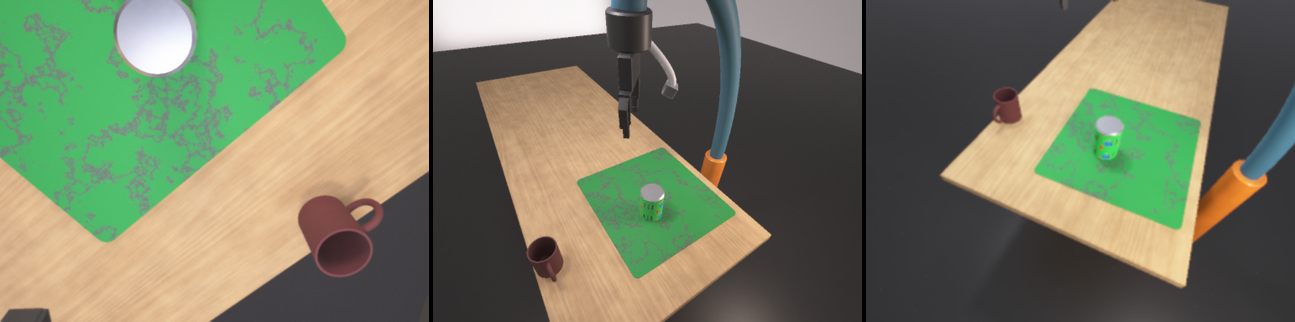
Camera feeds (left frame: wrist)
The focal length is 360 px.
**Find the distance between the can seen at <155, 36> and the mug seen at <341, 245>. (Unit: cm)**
37.2 cm

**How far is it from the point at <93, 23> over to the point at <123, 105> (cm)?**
9.9 cm

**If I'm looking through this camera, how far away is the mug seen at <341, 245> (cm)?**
49.8 cm

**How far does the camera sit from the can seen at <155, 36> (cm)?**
31.5 cm

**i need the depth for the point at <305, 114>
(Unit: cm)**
46.1 cm

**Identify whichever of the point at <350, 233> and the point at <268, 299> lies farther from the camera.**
the point at <268, 299>

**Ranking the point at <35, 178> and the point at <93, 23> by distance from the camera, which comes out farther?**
the point at <35, 178>

